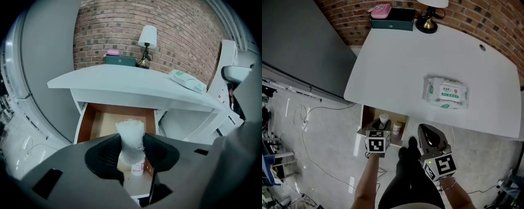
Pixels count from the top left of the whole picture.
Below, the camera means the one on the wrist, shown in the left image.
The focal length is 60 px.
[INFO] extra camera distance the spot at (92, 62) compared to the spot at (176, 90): 393 mm
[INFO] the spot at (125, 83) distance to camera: 116 mm
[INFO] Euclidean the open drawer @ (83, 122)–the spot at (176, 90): 317 mm
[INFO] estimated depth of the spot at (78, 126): 172 mm
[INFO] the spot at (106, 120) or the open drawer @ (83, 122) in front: The open drawer @ (83, 122)
